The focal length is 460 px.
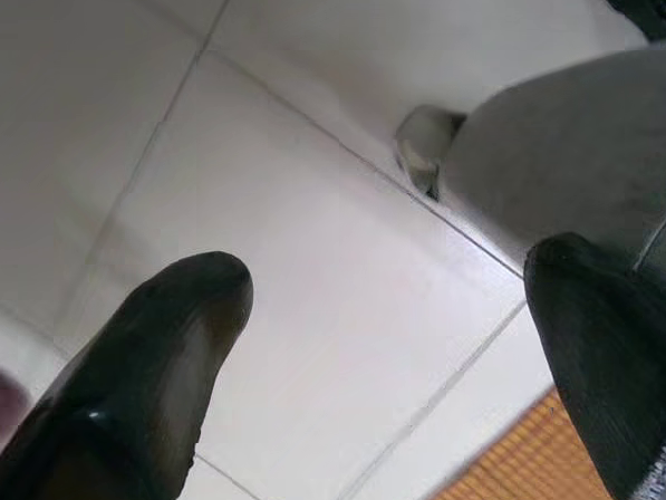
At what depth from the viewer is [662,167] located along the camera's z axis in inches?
3.54

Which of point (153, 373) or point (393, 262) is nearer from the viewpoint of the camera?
point (153, 373)

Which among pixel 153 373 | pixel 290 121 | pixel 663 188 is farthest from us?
pixel 290 121

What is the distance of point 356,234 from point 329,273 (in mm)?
64

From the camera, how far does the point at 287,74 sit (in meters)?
0.539

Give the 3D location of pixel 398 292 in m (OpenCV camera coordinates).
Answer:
(0.087, 0.057, 0.603)

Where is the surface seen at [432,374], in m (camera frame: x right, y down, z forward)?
(0.137, 0.172, 0.626)

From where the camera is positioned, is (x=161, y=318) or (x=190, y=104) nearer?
(x=161, y=318)

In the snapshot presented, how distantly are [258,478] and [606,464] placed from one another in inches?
28.91

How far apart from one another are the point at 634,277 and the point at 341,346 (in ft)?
1.895

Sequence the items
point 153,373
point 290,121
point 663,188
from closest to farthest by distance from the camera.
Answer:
point 153,373 → point 663,188 → point 290,121

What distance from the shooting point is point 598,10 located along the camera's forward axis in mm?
455

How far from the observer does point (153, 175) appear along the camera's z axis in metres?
0.602

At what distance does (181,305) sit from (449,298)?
55.0 centimetres

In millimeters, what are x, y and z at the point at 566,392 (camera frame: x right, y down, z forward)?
(44, 27, 84)

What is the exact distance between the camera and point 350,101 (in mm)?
538

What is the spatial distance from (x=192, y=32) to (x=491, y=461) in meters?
0.704

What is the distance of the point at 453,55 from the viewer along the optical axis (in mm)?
505

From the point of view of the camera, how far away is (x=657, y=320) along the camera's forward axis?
0.061 meters

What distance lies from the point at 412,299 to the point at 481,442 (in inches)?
9.23

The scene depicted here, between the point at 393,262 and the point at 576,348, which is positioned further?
the point at 393,262

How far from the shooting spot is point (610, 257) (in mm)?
81

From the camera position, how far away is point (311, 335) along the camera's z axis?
0.637 meters
